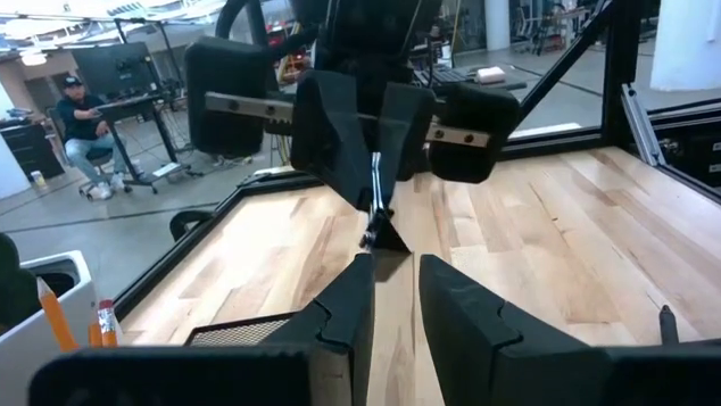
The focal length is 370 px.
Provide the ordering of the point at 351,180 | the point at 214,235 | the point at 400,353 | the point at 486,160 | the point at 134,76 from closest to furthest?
the point at 351,180 < the point at 486,160 < the point at 400,353 < the point at 214,235 < the point at 134,76

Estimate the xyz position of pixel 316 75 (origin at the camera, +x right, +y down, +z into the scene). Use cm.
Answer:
(-2.2, -6.5, 18.8)

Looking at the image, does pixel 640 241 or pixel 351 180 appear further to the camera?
pixel 640 241

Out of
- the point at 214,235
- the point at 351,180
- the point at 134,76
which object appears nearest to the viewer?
the point at 351,180

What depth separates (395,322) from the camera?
0.36 meters

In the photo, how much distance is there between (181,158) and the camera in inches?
149.47

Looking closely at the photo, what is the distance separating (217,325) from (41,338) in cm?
12.7

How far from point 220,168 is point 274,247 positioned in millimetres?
3587

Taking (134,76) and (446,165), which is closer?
(446,165)

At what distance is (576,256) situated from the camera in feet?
1.29

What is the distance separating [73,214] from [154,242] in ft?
5.03

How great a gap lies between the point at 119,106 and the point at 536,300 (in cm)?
390.1

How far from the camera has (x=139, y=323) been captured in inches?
17.32

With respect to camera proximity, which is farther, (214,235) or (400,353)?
(214,235)

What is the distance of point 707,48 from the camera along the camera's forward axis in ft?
9.13

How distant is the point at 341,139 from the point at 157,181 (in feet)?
13.82

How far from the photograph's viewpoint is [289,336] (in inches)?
2.42

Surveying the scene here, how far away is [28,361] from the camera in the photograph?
0.745 ft

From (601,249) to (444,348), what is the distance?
398 millimetres

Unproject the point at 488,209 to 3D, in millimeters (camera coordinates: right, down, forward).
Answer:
(184, 10, 528)

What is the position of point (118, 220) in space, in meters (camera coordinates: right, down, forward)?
(-2.054, 0.145, 3.123)

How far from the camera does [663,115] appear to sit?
0.66 meters

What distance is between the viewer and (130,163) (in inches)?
141.00
